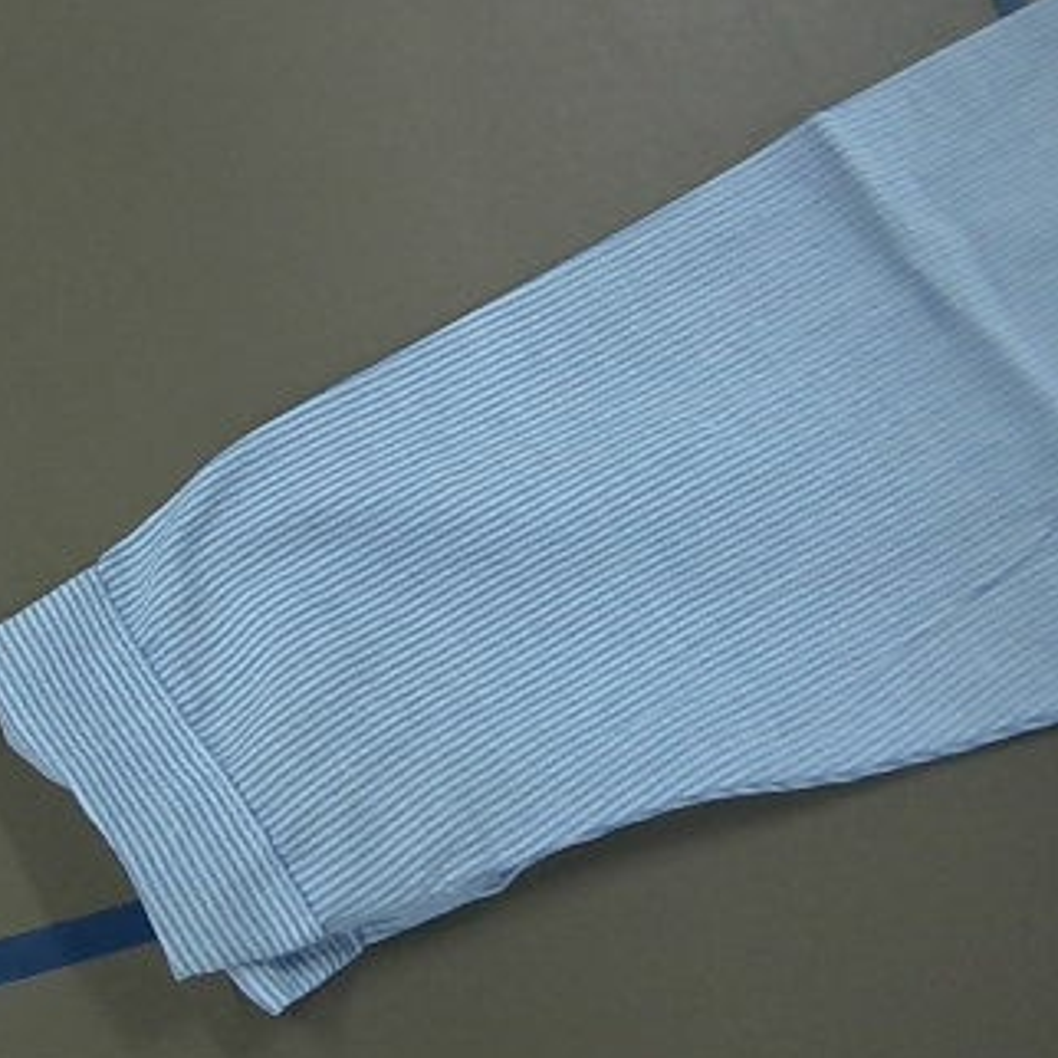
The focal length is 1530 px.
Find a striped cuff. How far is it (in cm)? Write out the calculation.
Pixel: (87, 714)
Endpoints: (16, 611), (246, 960)
Span in pixels = sqrt((246 - 16)^2 + (960 - 611)^2) = 418 px
Physical span: about 10.0 cm
Distance from the camera = focal length * physical span / span in pixels = 1530 * 10.0 / 418 = 36.6 cm
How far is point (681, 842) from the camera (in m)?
0.378
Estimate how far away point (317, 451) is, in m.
0.394
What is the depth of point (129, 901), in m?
0.363
